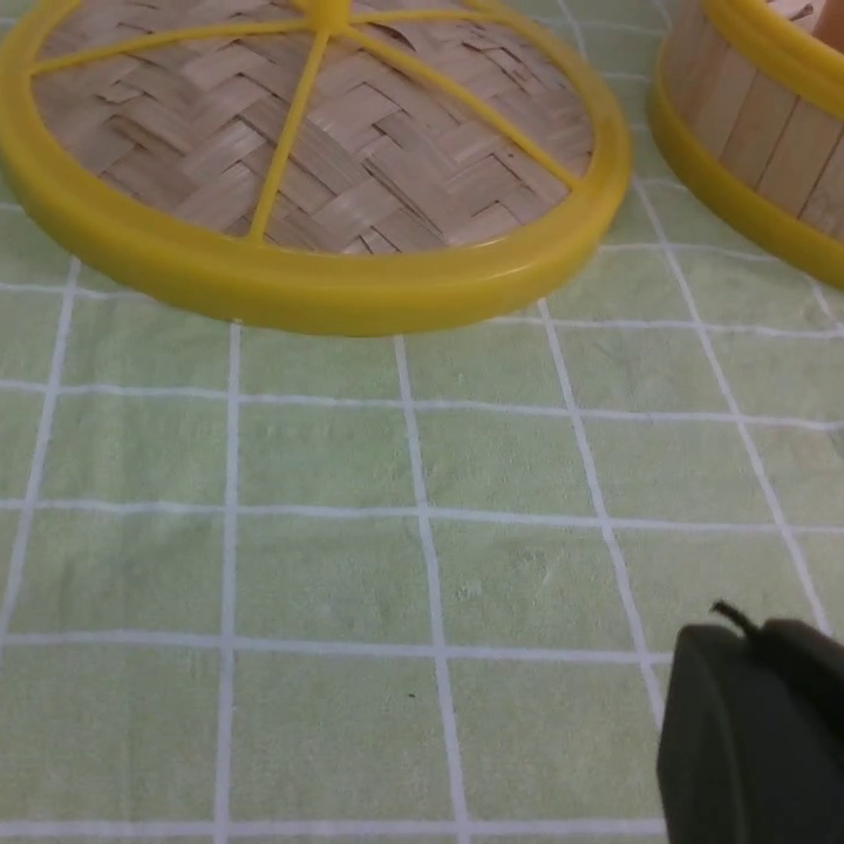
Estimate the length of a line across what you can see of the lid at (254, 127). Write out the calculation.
Actual size ≈ 18.1 cm
Endpoints: (48, 127), (590, 127)
Size in pixels = 590 − 48 = 542 px
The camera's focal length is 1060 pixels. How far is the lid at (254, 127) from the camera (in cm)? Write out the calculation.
Depth = focal length × actual size ÷ size in pixels = 1060 × 18.1 ÷ 542 = 35.4 cm
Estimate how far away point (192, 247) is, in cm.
29.5
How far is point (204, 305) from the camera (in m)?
0.300
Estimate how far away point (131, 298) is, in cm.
30.3
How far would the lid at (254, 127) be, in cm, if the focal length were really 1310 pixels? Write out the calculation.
Depth = focal length × actual size ÷ size in pixels = 1310 × 18.1 ÷ 542 = 43.7 cm
